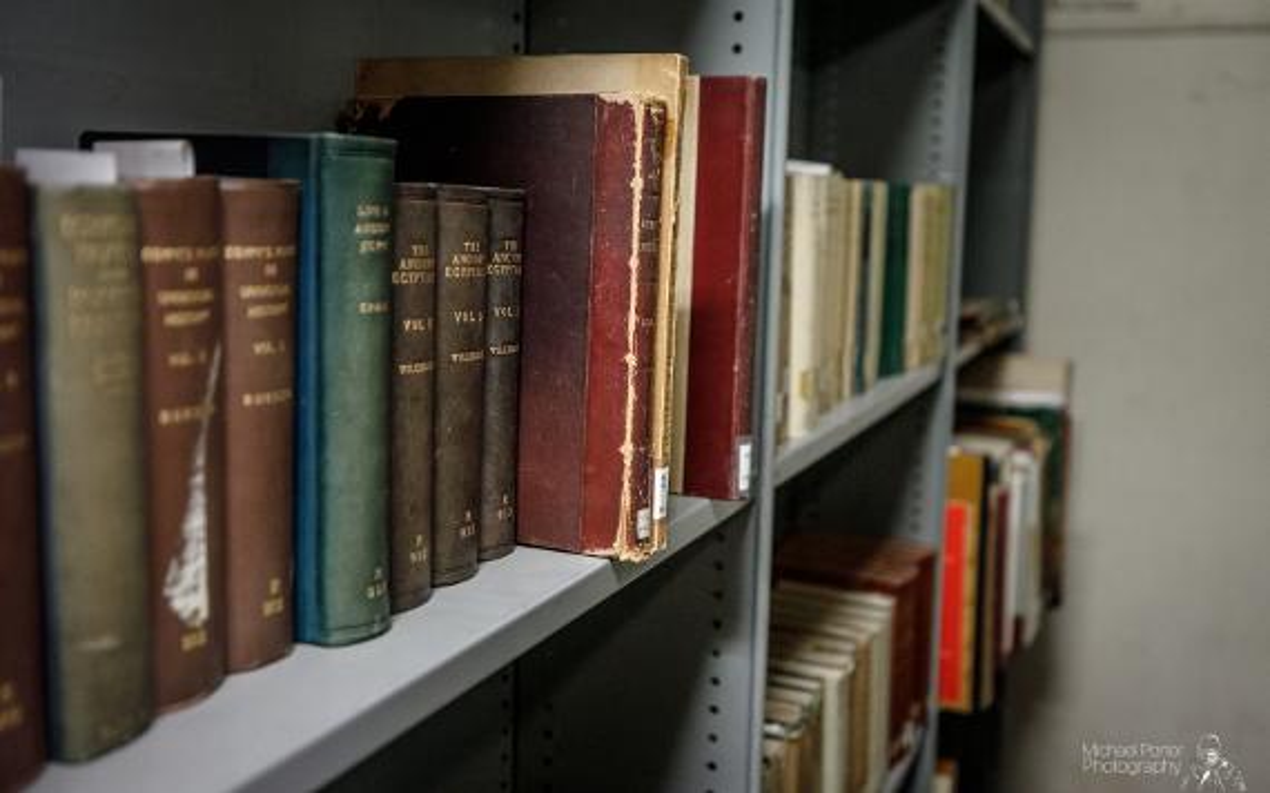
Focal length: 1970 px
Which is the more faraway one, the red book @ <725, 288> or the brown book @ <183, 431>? That's the red book.
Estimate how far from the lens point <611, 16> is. 145.3 cm from the camera.
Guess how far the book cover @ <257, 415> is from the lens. It's roughly 93.5 cm from the lens.
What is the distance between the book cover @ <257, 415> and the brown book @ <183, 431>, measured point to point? Best guess: 5.3 cm.
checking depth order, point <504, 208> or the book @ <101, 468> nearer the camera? The book @ <101, 468> is in front.
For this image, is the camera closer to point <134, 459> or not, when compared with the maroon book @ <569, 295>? yes
